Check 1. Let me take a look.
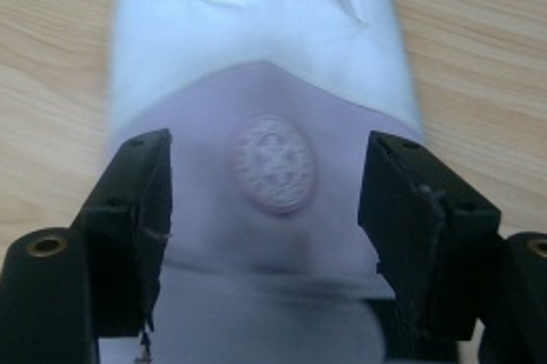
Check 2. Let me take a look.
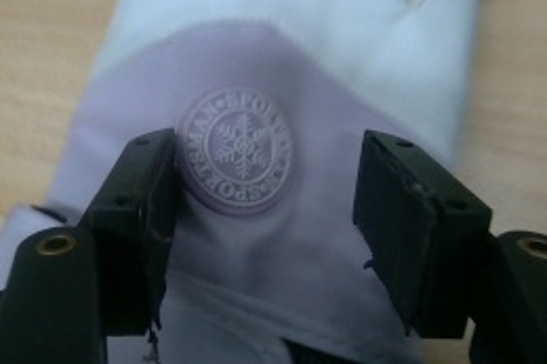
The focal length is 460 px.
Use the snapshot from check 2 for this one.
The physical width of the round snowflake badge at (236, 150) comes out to 2 cm.
